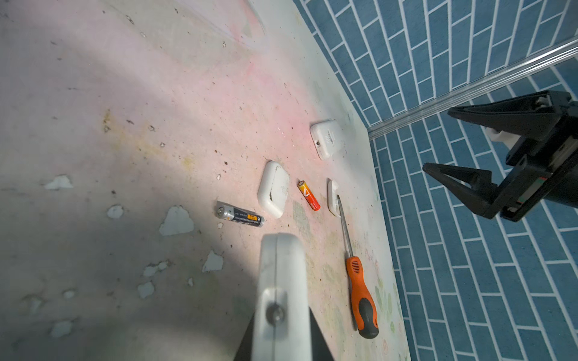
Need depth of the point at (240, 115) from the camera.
I'd estimate 199 mm.
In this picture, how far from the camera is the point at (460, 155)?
610 mm.
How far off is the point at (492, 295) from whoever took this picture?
I'd estimate 491 mm.
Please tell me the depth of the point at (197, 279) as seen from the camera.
Around 129 mm.
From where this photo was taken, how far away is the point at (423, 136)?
The point at (423, 136) sits about 691 mm away.
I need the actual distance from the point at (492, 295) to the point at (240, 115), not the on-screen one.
About 695 mm, straight-line.
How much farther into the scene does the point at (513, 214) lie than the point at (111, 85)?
Roughly 105 mm.
